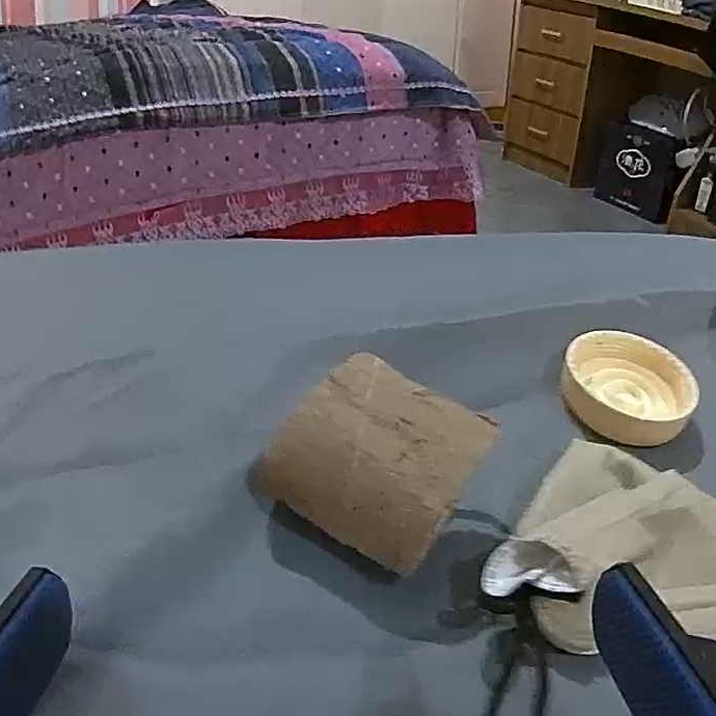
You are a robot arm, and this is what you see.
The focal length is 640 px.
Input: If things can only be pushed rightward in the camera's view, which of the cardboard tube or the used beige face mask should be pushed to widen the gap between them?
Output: the used beige face mask
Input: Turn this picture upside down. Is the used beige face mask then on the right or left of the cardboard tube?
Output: left
